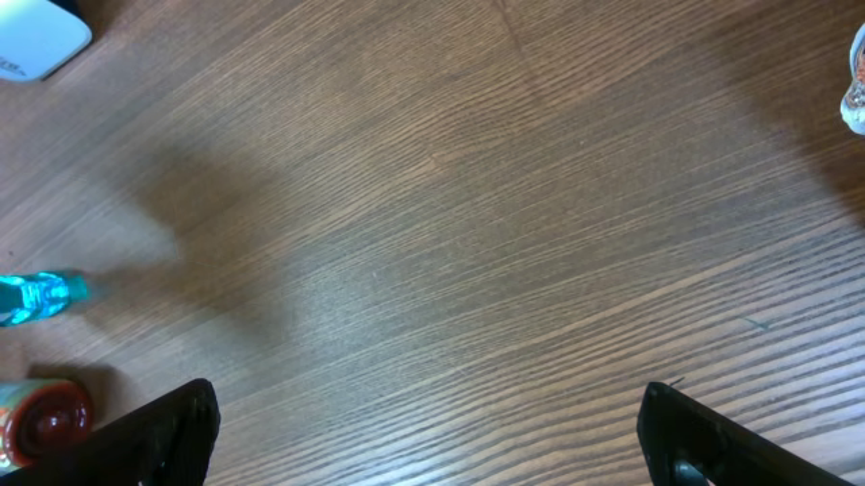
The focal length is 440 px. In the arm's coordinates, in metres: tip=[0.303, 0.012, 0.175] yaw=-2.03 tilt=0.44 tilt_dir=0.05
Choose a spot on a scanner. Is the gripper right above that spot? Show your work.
Scanner: pixel (34, 39)
Spot straight below the gripper: (495, 285)
Error right in the picture ≈ -0.340 m
Error up in the picture ≈ 0.172 m
Picture right, in the arm's axes = (cos(yaw), sin(yaw)) = (cos(-2.03), sin(-2.03)) = (-0.443, -0.896)
Picture up, in the arm's axes = (-sin(yaw), cos(yaw)) = (0.896, -0.443)
Move = error right × picture right + error up × picture up = -0.340 × (-0.443, -0.896) + 0.172 × (0.896, -0.443) = (0.305, 0.228) m
Goal = tip + move = (0.303, 0.012) + (0.305, 0.228) = (0.608, 0.240) m
Distance to move = √(0.305² + 0.228²) = 0.381 m
Lined up (within 0.02 m)? 0.381 ≥ 0.02, so no
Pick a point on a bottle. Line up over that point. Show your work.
Bottle: pixel (27, 296)
Spot straight below the gripper: (495, 285)
Error right in the picture ≈ -0.355 m
Error up in the picture ≈ -0.020 m
Picture right, in the arm's axes = (cos(yaw), sin(yaw)) = (cos(-2.03), sin(-2.03)) = (-0.443, -0.896)
Picture up, in the arm's axes = (-sin(yaw), cos(yaw)) = (0.896, -0.443)
Move = error right × picture right + error up × picture up = -0.355 × (-0.443, -0.896) + (-0.020) × (0.896, -0.443) = (0.139, 0.327) m
Goal = tip + move = (0.303, 0.012) + (0.139, 0.327) = (0.442, 0.339) m
Distance to move = √(0.139² + 0.327²) = 0.355 m
Lined up already (within 0.02 m)? 0.355 ≥ 0.02, so no
